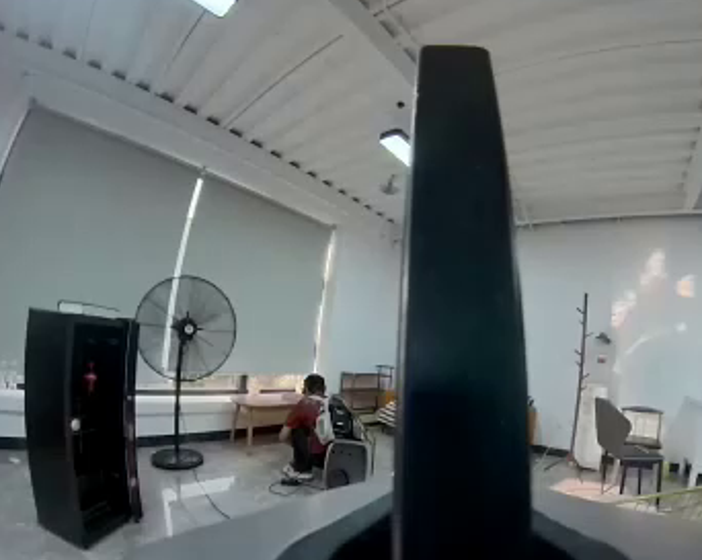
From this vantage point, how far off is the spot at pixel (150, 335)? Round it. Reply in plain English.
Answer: The spot at pixel (150, 335) appears at a camera distance of 2.6 m.
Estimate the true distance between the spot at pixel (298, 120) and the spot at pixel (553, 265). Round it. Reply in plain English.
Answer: The spot at pixel (553, 265) lies at a distance from the spot at pixel (298, 120) of about 3.0 m.
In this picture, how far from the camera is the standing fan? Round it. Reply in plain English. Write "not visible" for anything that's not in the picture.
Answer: From where the picture was taken, the standing fan is about 2.4 m away.
